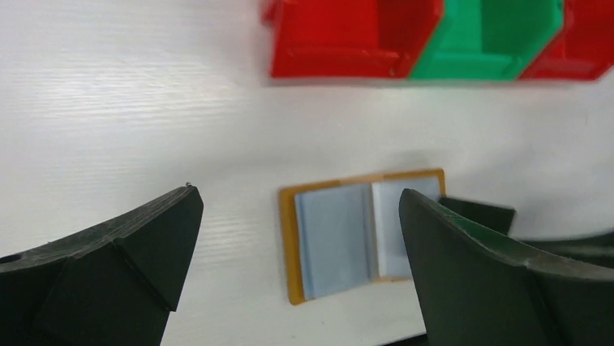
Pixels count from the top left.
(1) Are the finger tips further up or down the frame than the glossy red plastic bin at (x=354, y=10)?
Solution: Down.
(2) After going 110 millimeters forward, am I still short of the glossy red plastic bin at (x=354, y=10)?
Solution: Yes.
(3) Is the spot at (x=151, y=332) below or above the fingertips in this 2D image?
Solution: Below.
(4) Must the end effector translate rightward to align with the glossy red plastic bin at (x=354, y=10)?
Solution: Yes.
